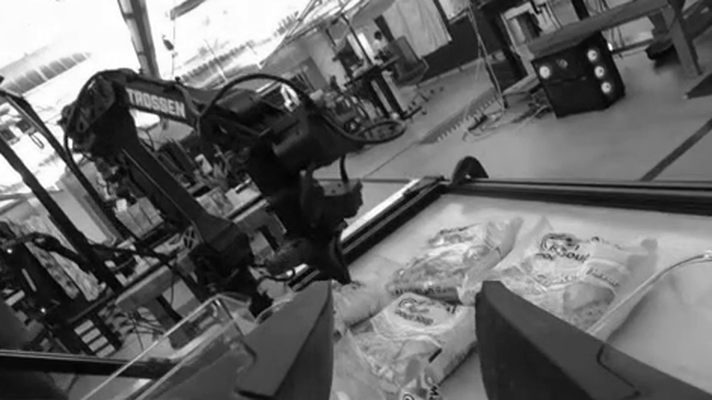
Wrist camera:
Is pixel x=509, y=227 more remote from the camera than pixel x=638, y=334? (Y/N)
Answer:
Y
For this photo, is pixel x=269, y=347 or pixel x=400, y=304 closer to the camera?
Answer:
Pixel x=269, y=347
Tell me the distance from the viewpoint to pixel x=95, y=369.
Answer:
68.3cm
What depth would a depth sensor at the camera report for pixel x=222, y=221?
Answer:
73.4cm
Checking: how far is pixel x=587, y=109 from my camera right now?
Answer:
351.0cm
